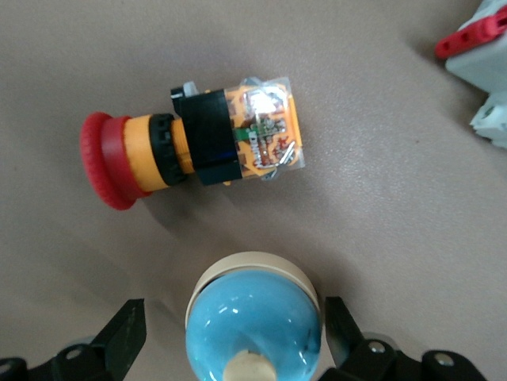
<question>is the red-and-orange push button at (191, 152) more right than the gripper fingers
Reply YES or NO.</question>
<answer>NO</answer>
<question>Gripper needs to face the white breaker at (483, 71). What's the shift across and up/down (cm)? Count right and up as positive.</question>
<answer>9.5, 10.9</answer>
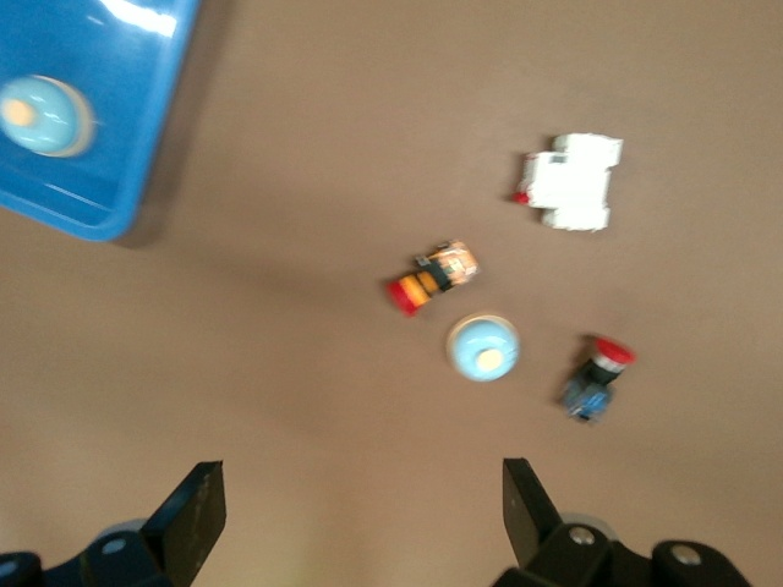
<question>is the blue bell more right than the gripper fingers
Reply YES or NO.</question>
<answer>YES</answer>
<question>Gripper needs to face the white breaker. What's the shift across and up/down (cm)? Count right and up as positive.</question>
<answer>15.8, 12.5</answer>
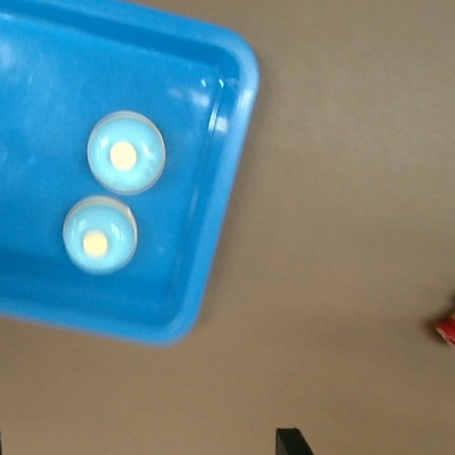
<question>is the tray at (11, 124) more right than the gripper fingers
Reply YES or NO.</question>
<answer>NO</answer>
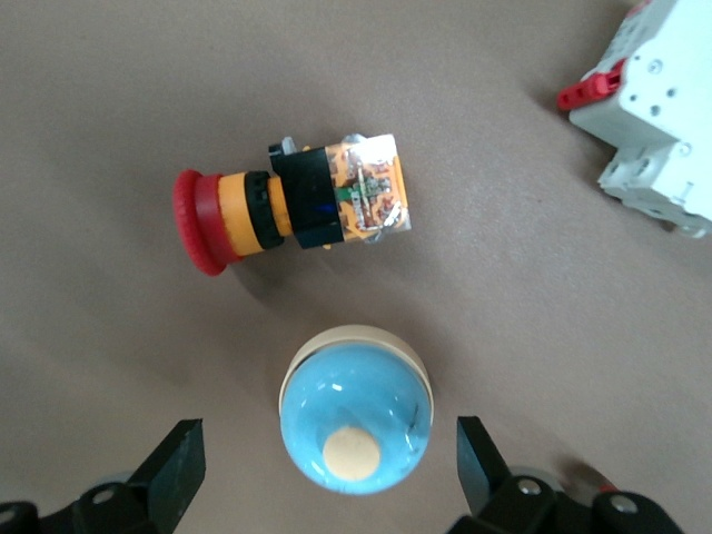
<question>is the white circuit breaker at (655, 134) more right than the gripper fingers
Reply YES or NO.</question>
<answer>YES</answer>
